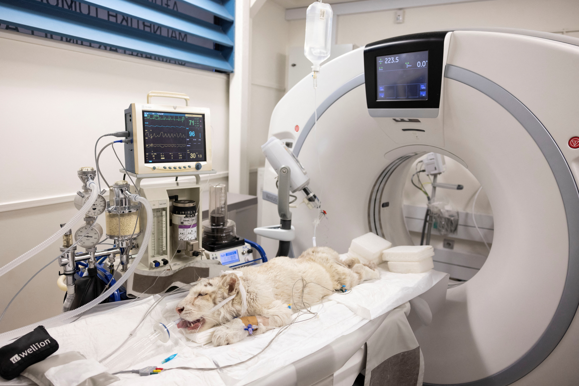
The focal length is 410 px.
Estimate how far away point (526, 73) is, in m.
1.422
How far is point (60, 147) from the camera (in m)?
2.089
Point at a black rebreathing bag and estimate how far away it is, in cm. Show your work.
Position in the image: (88, 289)
Opposite edges: (72, 309), (98, 275)
Size in pixels = √((98 - 72)² + (309 - 275)²) = 43 px
Actual size ≈ 14.1 cm
Distance = focal length · actual size / size in pixels = 410 · 14.1 / 43 = 134.4 cm
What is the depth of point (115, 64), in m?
2.277
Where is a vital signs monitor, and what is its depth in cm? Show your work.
Position in the image: (167, 136)
Opposite edges: (130, 135), (210, 140)
Size in pixels = √((210 - 130)² + (140 - 135)²) = 80 px
Actual size ≈ 32.0 cm
Distance = focal length · actual size / size in pixels = 410 · 32.0 / 80 = 164.0 cm
